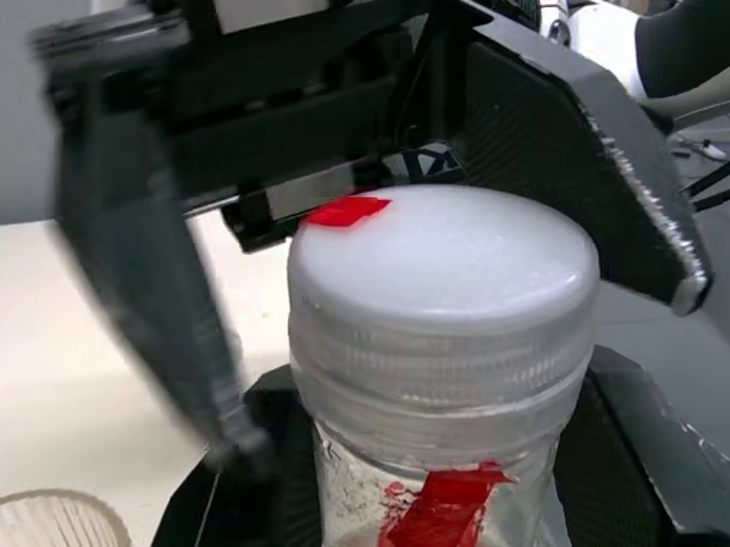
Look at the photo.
Input: From this vantage point, how far off is the white cap, in m?
Output: Roughly 0.054 m.
Input: How wide must the gripper open to fit around the white cap, in m?
Output: Probably around 0.033 m.
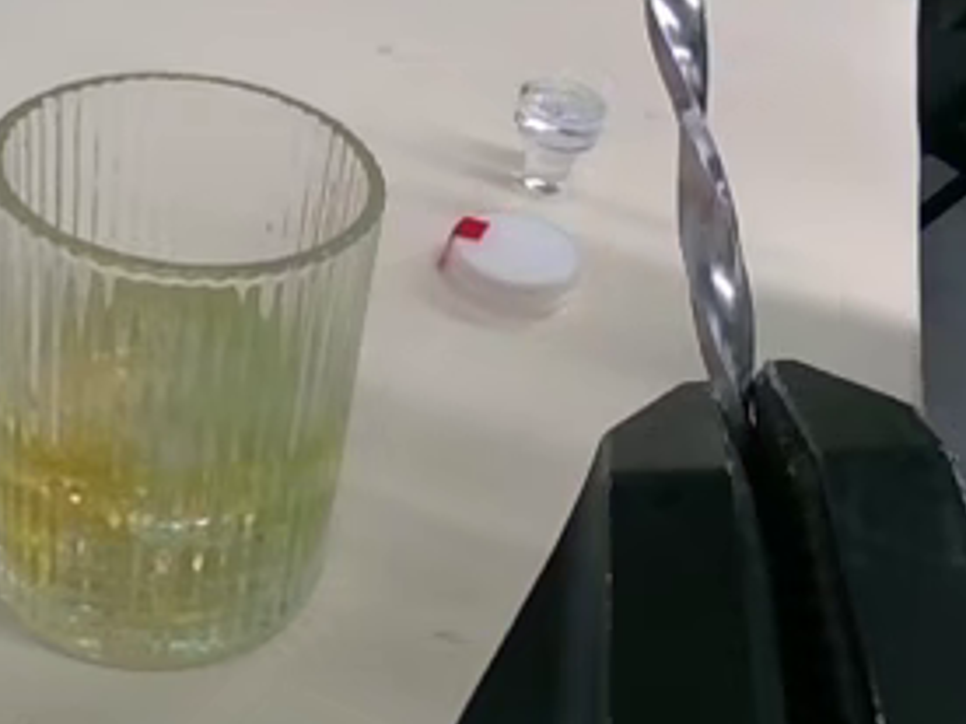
Input: From this vantage point, how far off is the white cap, in m?
Output: Roughly 0.404 m.
